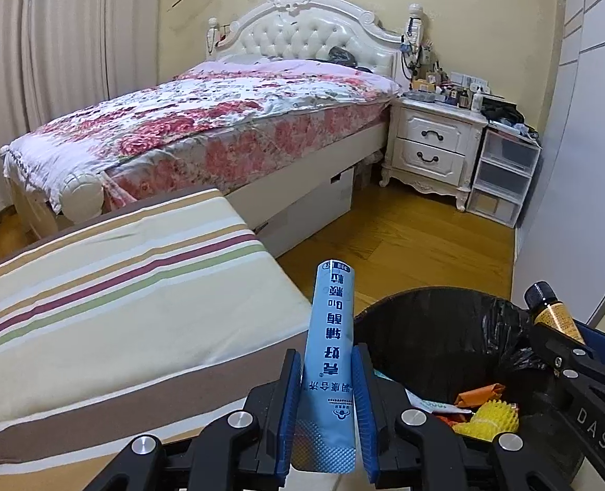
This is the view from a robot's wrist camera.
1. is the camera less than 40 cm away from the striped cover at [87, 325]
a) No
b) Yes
b)
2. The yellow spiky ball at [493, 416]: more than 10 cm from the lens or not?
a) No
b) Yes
b)
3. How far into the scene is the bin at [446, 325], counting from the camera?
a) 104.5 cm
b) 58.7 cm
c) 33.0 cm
c)
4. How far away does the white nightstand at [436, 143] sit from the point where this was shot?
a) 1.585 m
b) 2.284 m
a)
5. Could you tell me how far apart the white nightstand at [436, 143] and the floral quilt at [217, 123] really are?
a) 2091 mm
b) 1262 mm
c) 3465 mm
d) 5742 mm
b)
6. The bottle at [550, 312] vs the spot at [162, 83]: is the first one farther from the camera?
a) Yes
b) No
b)
